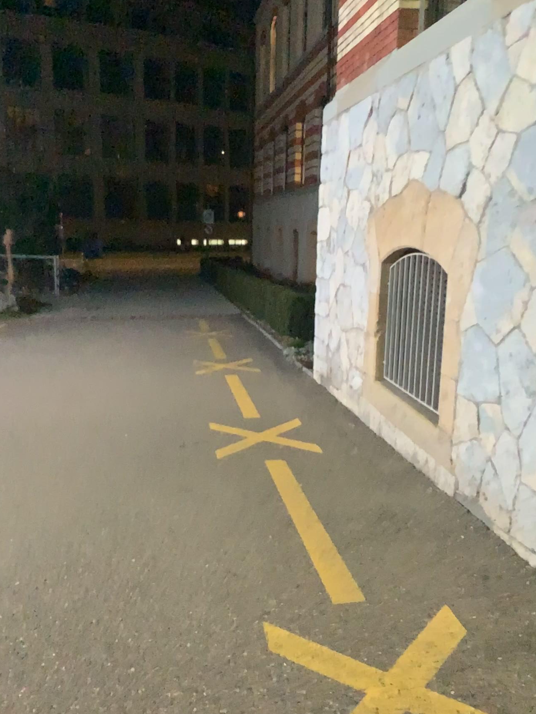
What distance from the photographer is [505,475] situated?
3.40 meters

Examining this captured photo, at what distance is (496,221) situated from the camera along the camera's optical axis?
343 cm

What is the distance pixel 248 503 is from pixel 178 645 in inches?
59.0

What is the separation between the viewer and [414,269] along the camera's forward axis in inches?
188

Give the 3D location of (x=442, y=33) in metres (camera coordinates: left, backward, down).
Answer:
(-1.03, -3.96, -1.91)

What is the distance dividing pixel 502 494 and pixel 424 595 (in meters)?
0.78

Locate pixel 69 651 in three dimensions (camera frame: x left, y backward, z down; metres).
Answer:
(0.76, -2.57, 1.13)

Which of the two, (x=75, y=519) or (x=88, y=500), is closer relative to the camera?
(x=75, y=519)

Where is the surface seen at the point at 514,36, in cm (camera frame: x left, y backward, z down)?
(-114, -309, -148)

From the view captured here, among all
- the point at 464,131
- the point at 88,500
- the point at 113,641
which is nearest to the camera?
the point at 113,641

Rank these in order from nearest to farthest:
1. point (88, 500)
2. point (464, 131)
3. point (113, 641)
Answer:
point (113, 641) → point (464, 131) → point (88, 500)

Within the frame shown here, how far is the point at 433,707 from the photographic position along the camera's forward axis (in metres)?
1.94

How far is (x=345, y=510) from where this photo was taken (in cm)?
395

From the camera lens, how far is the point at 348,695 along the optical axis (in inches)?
88.8

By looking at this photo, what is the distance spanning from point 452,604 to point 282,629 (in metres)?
0.76

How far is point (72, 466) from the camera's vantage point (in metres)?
4.68

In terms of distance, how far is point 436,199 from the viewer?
423 cm

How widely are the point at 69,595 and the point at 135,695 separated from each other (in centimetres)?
81

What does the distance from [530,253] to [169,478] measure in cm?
267

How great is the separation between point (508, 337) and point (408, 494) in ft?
4.29

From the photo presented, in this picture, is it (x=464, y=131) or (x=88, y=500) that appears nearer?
(x=464, y=131)

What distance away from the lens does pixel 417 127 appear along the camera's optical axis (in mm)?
4401
